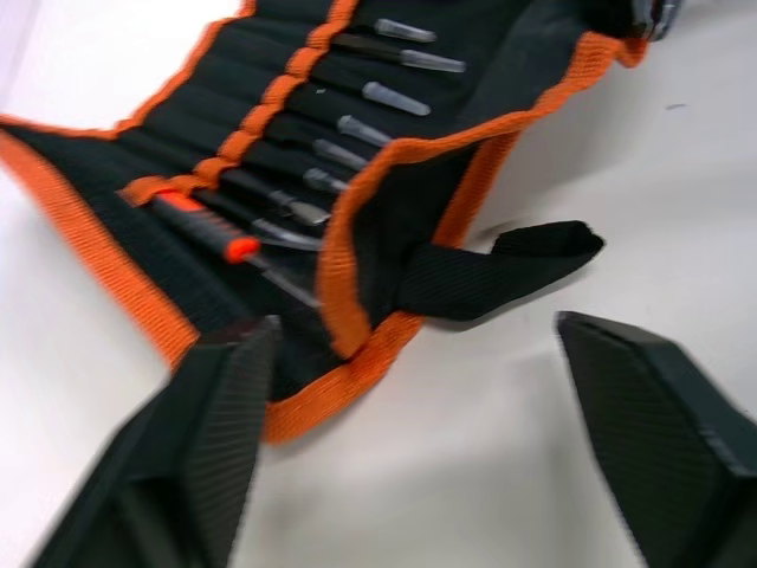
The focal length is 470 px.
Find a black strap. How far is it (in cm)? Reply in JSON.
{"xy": [497, 266], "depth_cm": 11.9}
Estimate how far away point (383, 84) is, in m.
0.166
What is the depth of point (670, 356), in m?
0.070
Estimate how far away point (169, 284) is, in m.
0.123
